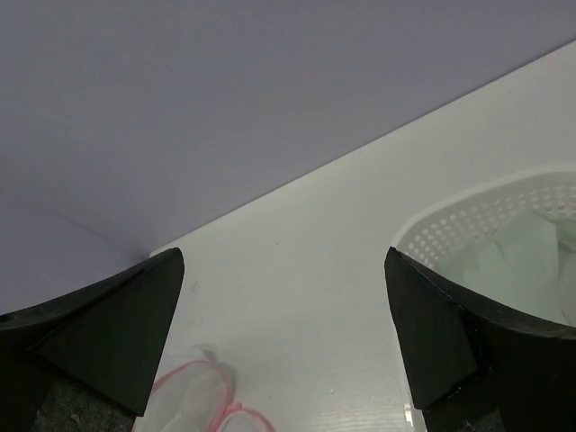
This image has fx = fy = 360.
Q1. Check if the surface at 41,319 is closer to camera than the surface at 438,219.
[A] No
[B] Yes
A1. B

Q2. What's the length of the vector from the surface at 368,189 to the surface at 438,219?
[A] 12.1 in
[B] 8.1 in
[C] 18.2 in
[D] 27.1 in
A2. B

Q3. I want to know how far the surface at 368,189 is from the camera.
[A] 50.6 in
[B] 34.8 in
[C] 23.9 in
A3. C

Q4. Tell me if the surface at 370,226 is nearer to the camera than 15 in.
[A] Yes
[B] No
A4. B

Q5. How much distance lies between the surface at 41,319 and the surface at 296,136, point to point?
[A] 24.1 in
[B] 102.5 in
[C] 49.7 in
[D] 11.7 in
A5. A

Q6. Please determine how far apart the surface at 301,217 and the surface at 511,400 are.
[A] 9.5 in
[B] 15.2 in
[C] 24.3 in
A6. C

